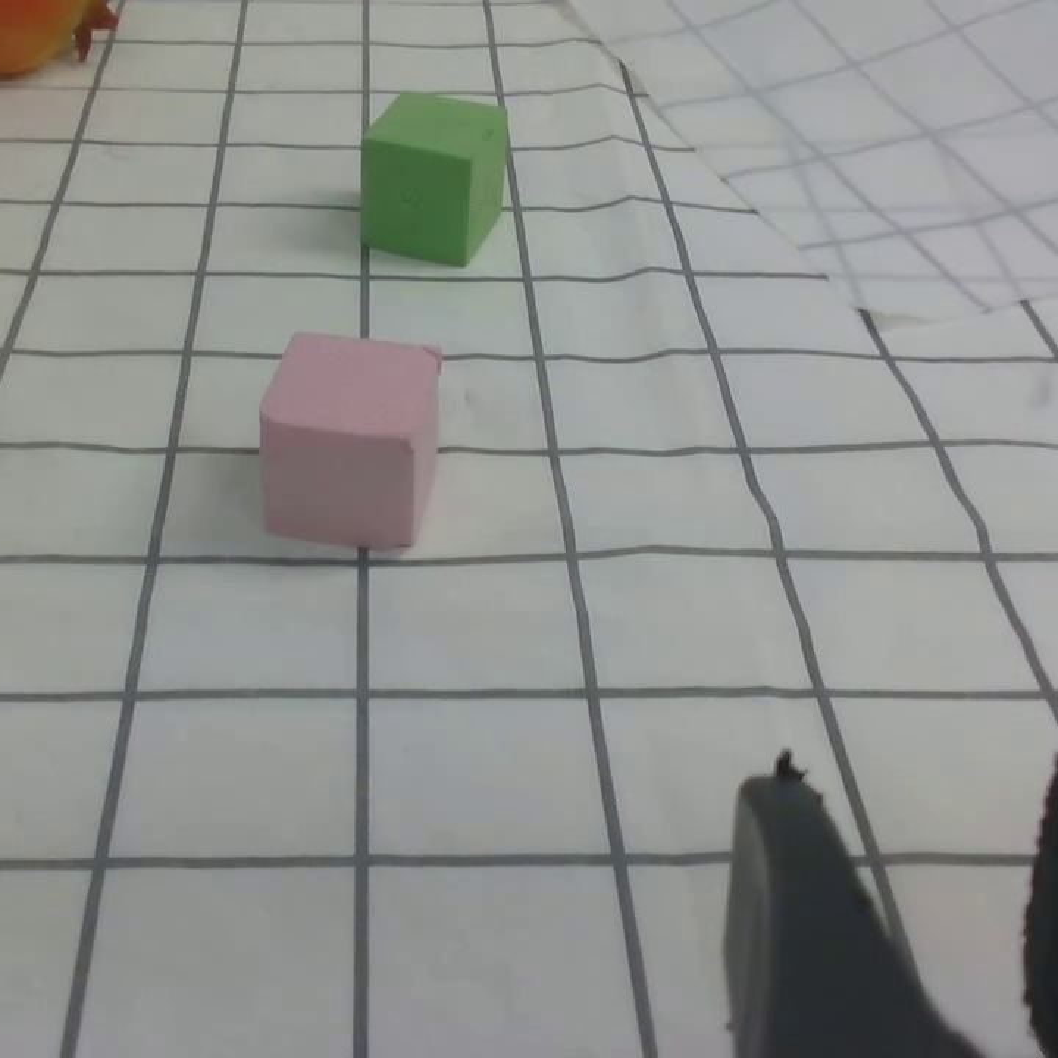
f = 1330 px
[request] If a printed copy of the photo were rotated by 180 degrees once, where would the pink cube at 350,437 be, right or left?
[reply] right
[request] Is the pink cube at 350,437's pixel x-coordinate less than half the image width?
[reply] yes
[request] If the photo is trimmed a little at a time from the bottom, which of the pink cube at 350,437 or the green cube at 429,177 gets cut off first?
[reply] the pink cube
